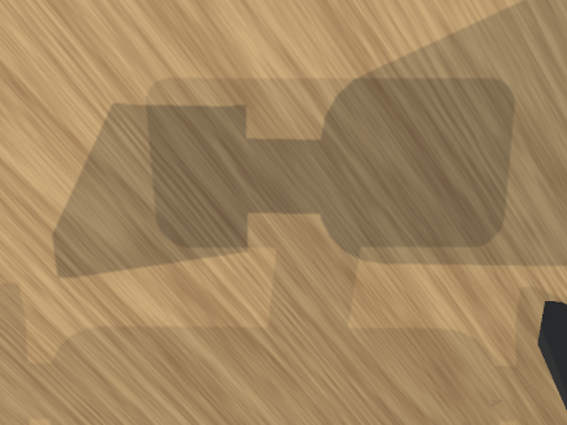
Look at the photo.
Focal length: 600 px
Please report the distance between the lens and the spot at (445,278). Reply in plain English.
12.6 centimetres or so.
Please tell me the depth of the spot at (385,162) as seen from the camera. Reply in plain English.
The spot at (385,162) sits about 11.8 centimetres away.
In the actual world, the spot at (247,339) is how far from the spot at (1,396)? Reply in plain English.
Around 6.0 centimetres, point to point.
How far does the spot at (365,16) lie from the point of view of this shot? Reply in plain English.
10.9 centimetres or so.
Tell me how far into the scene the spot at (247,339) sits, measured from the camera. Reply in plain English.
The spot at (247,339) sits about 13.5 centimetres away.
